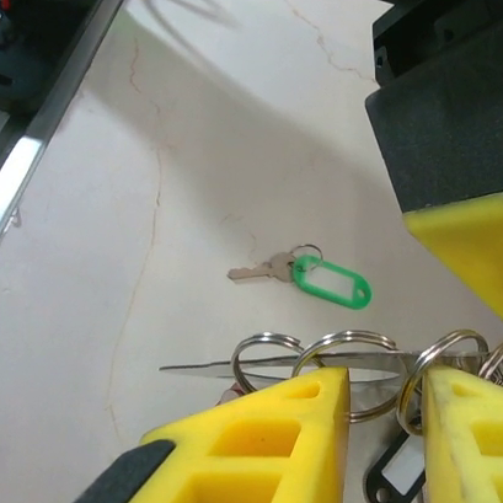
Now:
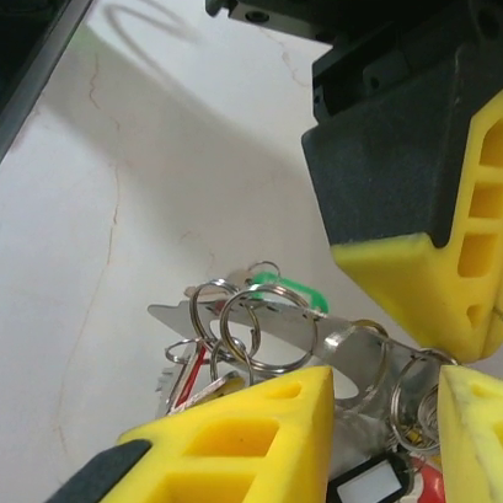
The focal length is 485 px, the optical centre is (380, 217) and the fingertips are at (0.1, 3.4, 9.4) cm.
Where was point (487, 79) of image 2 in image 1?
out of view
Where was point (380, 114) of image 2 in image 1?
[462, 64]
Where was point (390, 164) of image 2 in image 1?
[475, 116]
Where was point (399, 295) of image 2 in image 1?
[482, 263]
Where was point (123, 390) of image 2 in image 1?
[171, 369]
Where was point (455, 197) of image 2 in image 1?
out of view
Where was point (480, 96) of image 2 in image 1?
out of view
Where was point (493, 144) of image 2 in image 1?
out of view
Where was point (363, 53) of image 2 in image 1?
[435, 3]
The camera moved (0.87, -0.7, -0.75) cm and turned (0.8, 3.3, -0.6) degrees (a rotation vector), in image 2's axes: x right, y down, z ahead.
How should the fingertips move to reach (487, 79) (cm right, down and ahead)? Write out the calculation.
Same point in image 1: out of view, so can't triangulate
Depth by eye ≈ 9.2 cm
Right of the camera = (x - centre x) × depth / focal length = (487 - 380) × 9.2 / 485 = 2.0 cm
Down from the camera = (y - centre y) × depth / focal length = (79 - 217) × 9.2 / 485 = -2.6 cm
From the fingertips = (right, down, depth) - fingertips = (2.0, -2.6, 9.2) - (0.1, 3.4, 9.4) = (1.9, -6.0, -0.2) cm
Between the fingers? no
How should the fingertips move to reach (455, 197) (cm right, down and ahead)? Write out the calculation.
Same point in image 1: out of view, so can't triangulate
Depth by eye ≈ 9.2 cm
Right of the camera = (x - centre x) × depth / focal length = (455 - 380) × 9.2 / 485 = 1.4 cm
Down from the camera = (y - centre y) × depth / focal length = (197 - 217) × 9.2 / 485 = -0.4 cm
From the fingertips = (right, down, depth) - fingertips = (1.4, -0.4, 9.2) - (0.1, 3.4, 9.4) = (1.3, -3.8, -0.2) cm
Between the fingers? no
